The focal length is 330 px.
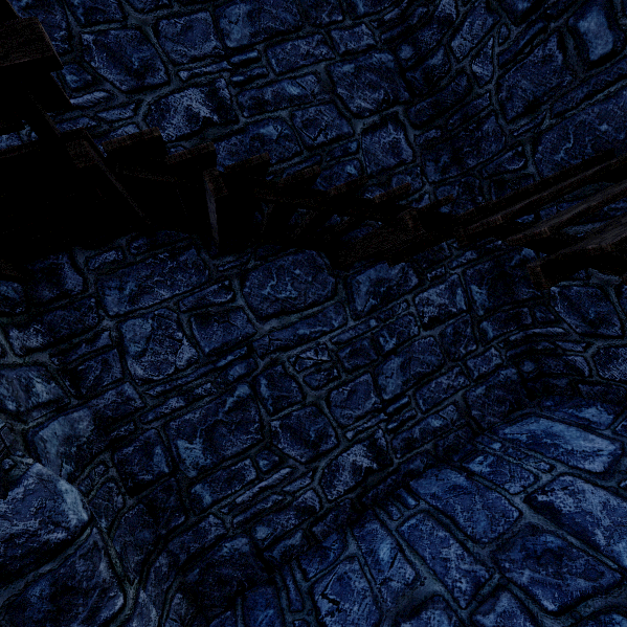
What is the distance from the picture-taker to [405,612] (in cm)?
318

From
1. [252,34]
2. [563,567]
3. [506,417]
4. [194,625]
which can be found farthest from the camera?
[506,417]

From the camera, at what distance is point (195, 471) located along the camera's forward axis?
411 centimetres

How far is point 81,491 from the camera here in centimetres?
311

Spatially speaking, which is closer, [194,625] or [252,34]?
[194,625]

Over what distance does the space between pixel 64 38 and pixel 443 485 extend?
7155mm

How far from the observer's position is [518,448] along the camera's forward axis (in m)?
4.56

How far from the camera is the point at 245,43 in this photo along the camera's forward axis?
4352 millimetres

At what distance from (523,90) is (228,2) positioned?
149 inches

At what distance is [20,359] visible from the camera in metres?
3.17

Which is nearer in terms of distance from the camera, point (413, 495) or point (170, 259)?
point (170, 259)

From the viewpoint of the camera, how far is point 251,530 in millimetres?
4275

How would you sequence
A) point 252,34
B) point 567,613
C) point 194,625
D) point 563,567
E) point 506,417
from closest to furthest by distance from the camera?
1. point 567,613
2. point 563,567
3. point 194,625
4. point 252,34
5. point 506,417

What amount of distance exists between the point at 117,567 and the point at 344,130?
17.7 ft

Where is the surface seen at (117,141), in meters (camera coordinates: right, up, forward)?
(-1.26, 1.10, 2.18)

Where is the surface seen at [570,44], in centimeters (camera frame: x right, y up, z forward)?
(255, 266, 334)

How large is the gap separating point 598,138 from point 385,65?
2.93 m

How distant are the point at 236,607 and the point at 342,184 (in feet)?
16.4

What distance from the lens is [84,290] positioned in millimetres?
3847

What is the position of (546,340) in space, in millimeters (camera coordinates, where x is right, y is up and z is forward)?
(3554, -421, 5075)

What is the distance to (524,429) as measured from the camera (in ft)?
15.9

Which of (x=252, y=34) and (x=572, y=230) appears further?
(x=252, y=34)

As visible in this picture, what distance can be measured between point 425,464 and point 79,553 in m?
4.21
